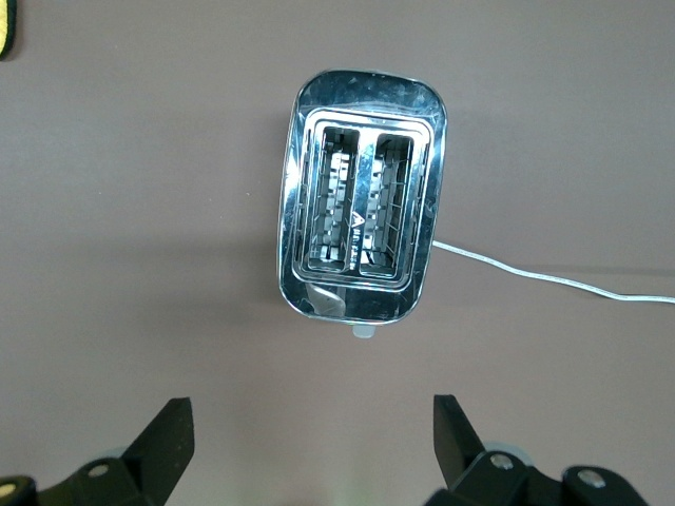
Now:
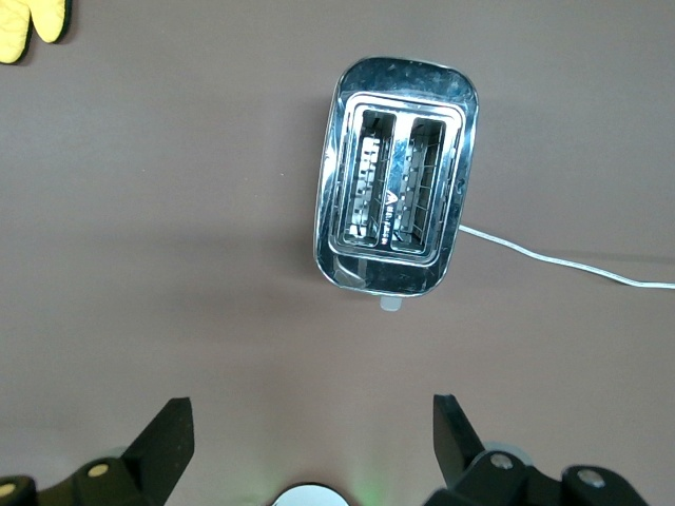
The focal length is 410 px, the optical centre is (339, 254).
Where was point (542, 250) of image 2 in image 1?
[523, 265]
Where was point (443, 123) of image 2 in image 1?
[410, 139]
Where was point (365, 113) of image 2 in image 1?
[326, 129]
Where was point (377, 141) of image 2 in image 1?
[345, 157]
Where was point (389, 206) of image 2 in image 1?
[356, 228]
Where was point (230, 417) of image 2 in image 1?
[201, 453]
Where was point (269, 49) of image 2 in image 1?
[230, 62]
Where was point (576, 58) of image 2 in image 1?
[549, 67]
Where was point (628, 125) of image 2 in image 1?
[604, 135]
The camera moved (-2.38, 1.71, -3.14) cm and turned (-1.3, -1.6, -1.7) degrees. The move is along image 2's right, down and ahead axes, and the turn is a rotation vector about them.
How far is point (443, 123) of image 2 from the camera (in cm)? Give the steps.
Match in image 1: (410, 139)
Lens distortion: small
With the camera's turn undone = (410, 139) rotated by (1.3, 1.6, 1.7) degrees = (426, 131)
Shift in x = 426 - 443 = -17 px
Pixels from centre = 426 - 339 = 87 px
Depth = (focal length * move right - pixels from centre * move ahead) / shift = (410 * (-2.38) - 87 * (-3.14)) / (-17) = (-975.8 - (-273.18)) / (-17) = -702.62 / (-17) = 41.3 cm
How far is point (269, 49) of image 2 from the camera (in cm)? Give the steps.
Match in image 1: (230, 62)
Lens distortion: small
With the camera's turn undone = (230, 62) rotated by (1.3, 1.6, 1.7) degrees = (247, 49)
Shift in x = 247 - 269 = -22 px
Pixels from centre = 247 - 339 = -92 px
Depth = (focal length * move right - pixels from centre * move ahead) / shift = (410 * (-2.38) - (-92) * (-3.14)) / (-22) = (-975.8 - 288.88) / (-22) = -1264.68 / (-22) = 57.5 cm
